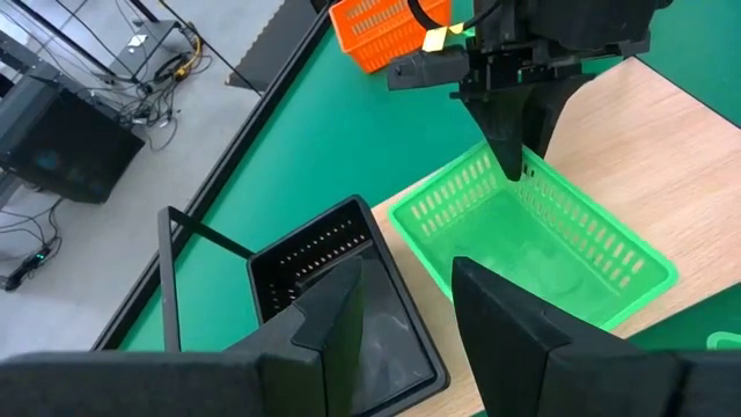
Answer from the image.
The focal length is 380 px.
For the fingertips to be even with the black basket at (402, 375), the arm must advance 5.2 in.
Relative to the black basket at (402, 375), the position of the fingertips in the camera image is higher.
